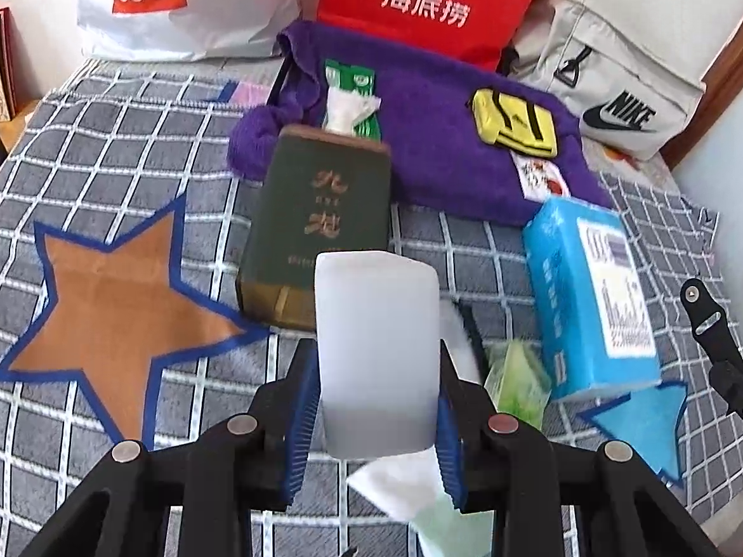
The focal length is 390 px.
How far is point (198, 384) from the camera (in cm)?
20.6
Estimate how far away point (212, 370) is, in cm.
21.3
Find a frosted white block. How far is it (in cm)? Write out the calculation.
Location: (378, 302)
Edge pixels: (318, 356), (438, 353)
Apparent span = √((438 - 318)² + (356 - 353)²) = 120 px
True span ≈ 3.0 cm
Distance from the camera = focal length · true span / apparent span = 390 · 3.0 / 120 = 9.8 cm
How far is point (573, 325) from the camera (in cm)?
24.6
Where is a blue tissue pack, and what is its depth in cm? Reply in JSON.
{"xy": [590, 299], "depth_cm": 24.7}
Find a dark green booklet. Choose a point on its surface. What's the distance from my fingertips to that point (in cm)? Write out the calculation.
Where the fingertips would meet: pixel (369, 353), depth ≈ 13.1 cm
Dark green booklet: pixel (325, 196), depth ≈ 22.4 cm
Ahead = object depth - fingertip depth = 22.4 - 13.1 = 9.3 cm
Right of the fingertips ≈ -2.6 cm
Down from the fingertips ≈ -6.7 cm
Total distance = √(ahead² + right² + down²) = √(9.3² + (-2.6)² + (-6.7)²) = 11.8 cm
